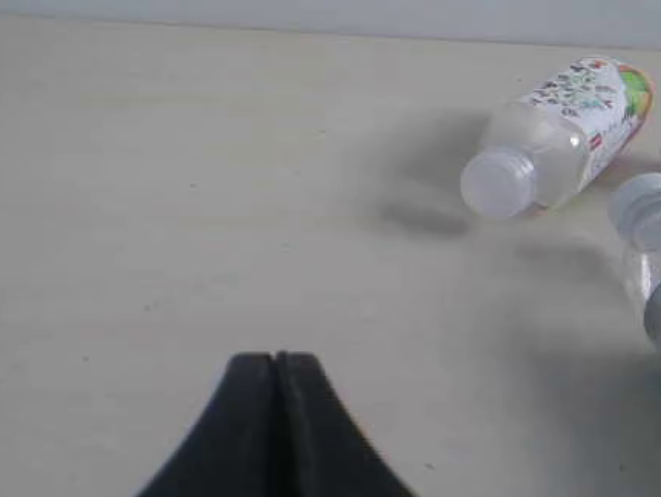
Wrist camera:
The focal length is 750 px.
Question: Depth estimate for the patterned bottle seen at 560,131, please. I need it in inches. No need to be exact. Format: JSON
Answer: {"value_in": 18}

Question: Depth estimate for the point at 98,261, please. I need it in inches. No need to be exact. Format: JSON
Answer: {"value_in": 15}

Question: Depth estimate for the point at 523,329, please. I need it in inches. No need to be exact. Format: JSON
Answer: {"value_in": 16}

